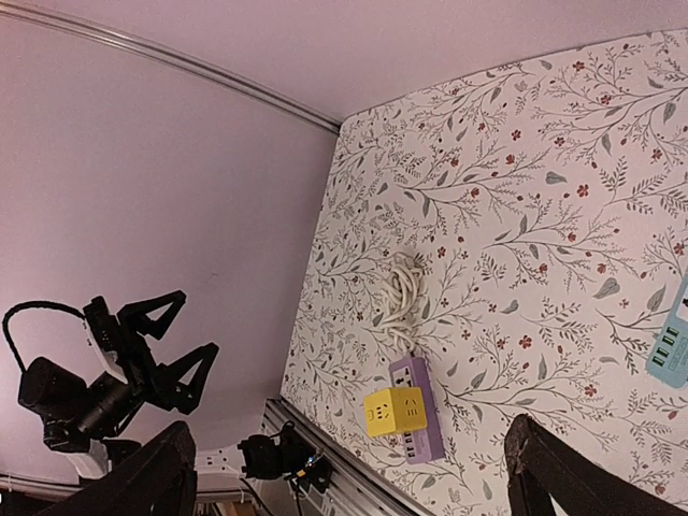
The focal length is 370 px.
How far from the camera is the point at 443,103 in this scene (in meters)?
0.614

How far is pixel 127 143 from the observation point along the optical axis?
651 millimetres

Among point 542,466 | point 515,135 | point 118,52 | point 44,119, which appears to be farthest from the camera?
point 118,52

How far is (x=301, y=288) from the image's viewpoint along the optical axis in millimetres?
914

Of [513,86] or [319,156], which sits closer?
[513,86]

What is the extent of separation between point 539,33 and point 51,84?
90.1 centimetres

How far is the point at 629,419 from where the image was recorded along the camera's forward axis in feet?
0.915

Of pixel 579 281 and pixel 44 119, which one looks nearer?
pixel 579 281

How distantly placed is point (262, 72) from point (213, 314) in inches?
21.82

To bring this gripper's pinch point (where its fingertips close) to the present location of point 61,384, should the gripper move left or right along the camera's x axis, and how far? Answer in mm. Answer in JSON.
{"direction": "left", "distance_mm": 298}

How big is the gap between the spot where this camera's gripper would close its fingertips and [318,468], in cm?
66.2

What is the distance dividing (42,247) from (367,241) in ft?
2.185

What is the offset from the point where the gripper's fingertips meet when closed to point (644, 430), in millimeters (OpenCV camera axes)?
(307, 127, 168)

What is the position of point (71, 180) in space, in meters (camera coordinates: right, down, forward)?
(-0.555, -0.154, 0.588)

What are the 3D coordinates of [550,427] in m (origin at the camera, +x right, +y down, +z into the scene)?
(0.238, 0.199, 0.350)

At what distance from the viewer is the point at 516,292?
1.428ft

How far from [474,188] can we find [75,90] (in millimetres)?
796

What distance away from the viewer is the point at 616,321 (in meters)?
0.321

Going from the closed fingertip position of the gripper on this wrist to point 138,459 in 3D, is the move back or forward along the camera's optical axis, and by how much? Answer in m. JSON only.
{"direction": "back", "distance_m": 0.025}

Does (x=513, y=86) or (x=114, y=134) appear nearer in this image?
(x=513, y=86)

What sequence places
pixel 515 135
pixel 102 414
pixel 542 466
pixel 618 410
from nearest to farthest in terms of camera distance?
pixel 542 466
pixel 618 410
pixel 102 414
pixel 515 135

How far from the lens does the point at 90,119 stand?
1.961 ft

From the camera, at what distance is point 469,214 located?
0.523 meters

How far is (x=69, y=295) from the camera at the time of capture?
60.2cm

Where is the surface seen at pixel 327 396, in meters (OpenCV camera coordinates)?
(-0.037, 0.279, 0.697)

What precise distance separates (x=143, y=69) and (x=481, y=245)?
0.762 metres

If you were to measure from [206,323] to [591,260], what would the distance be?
0.749m
